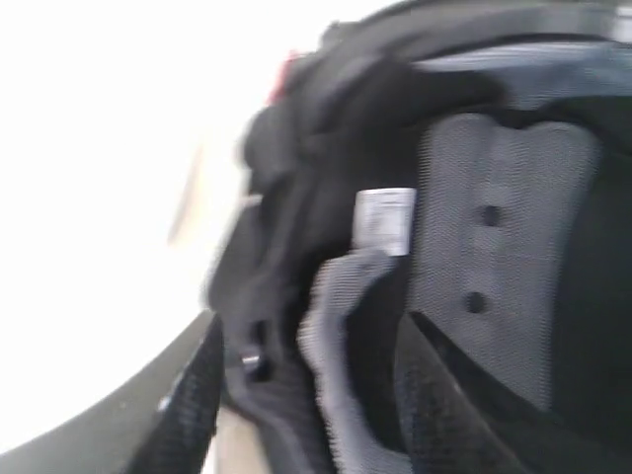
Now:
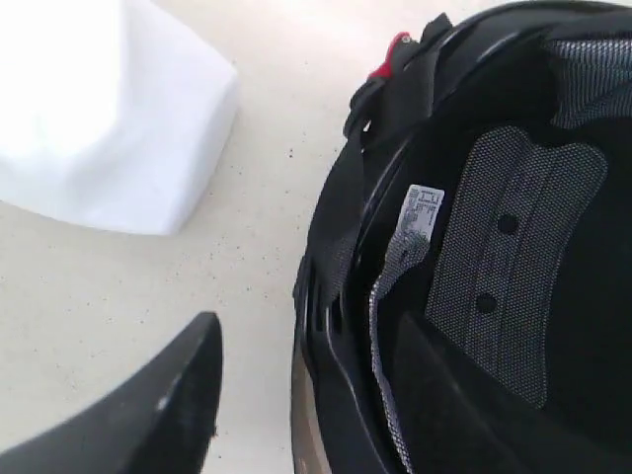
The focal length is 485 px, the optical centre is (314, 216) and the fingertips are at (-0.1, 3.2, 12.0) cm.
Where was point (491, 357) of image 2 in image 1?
[483, 360]
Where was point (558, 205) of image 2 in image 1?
[544, 191]
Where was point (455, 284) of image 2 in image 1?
[435, 285]
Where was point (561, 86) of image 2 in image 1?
[487, 78]
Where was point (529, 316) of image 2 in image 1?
[528, 312]
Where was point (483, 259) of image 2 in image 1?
[463, 255]
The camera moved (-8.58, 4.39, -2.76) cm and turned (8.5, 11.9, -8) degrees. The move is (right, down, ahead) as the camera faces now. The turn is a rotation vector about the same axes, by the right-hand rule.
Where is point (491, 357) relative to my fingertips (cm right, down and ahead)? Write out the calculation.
In image 1: (483, 360)
Lens distortion: small
Without the rotation = (483, 360) rotated by (-8.5, -11.9, 8) degrees = (356, 450)
Parallax in x = 356 − 491 = -135 px
Pixels from centre = 356 − 314 = 42 px
Depth = (focal length × move right − pixels from centre × move ahead) ÷ parallax = (485 × (-8.58) − 42 × (-2.76)) ÷ (-135) = (-4161.3 − (-115.92)) ÷ (-135) = -4045.38 ÷ (-135) = 30.0 cm
Right of the camera = (x − centre x) × depth ÷ focal length = (491 − 314) × 30.0 ÷ 485 = 10.9 cm
Down from the camera = (y − centre y) × depth ÷ focal length = (357 − 216) × 30.0 ÷ 485 = 8.7 cm
Offset = (right, down, depth) − fingertips = (10.9, 8.7, 30.0) − (-0.1, 3.2, 12.0) = (11.0, 5.5, 18.0) cm
Between the fingers? no
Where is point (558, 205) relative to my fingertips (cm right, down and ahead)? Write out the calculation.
In image 1: (544, 191)
Lens distortion: small
Without the rotation = (544, 191) rotated by (-8.5, -11.9, 8) degrees = (428, 286)
Parallax in x = 428 − 558 = -130 px
Pixels from centre = 428 − 314 = 114 px
Depth = (focal length × move right − pixels from centre × move ahead) ÷ parallax = (485 × (-8.58) − 114 × (-2.76)) ÷ (-130) = (-4161.3 − (-314.64)) ÷ (-130) = -3846.66 ÷ (-130) = 29.6 cm
Right of the camera = (x − centre x) × depth ÷ focal length = (558 − 314) × 29.6 ÷ 485 = 14.9 cm
Down from the camera = (y − centre y) × depth ÷ focal length = (205 − 216) × 29.6 ÷ 485 = -0.7 cm
Offset = (right, down, depth) − fingertips = (14.9, -0.7, 29.6) − (-0.1, 3.2, 12.0) = (15.0, -3.9, 17.6) cm
Between the fingers? no
